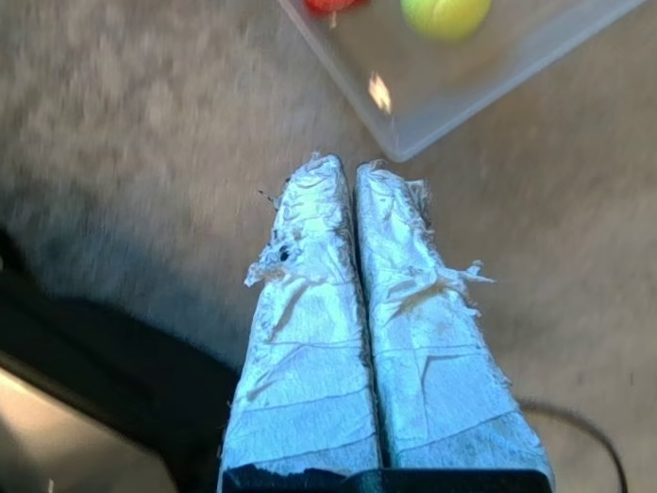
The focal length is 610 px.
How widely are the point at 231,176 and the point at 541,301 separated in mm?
305

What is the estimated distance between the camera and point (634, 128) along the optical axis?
0.515 meters

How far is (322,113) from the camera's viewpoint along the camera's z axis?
51.2 cm

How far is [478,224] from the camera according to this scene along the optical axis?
1.787 feet

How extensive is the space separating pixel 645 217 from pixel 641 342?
0.124 meters

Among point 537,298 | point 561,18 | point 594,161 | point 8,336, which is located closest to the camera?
point 8,336

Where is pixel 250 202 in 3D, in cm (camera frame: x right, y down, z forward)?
(-7.0, -3.9, 54.0)

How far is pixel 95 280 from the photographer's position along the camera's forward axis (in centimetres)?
56.9

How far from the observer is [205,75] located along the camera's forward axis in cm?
50.1

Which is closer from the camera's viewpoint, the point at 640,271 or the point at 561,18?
the point at 561,18

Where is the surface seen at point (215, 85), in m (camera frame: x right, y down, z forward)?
(-0.096, -0.136, 0.504)

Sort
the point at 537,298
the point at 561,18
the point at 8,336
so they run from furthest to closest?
1. the point at 537,298
2. the point at 561,18
3. the point at 8,336

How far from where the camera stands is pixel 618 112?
51.0cm

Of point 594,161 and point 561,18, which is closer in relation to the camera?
point 561,18

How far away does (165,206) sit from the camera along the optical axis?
0.542m

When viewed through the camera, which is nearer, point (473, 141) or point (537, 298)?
point (473, 141)

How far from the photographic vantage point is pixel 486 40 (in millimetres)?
488

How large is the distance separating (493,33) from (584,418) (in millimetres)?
383

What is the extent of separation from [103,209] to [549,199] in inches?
15.65

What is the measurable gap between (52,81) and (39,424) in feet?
0.985

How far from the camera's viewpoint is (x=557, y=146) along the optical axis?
0.520 metres

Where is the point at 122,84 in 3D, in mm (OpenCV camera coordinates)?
(-176, -138, 504)

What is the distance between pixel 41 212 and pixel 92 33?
0.170 meters
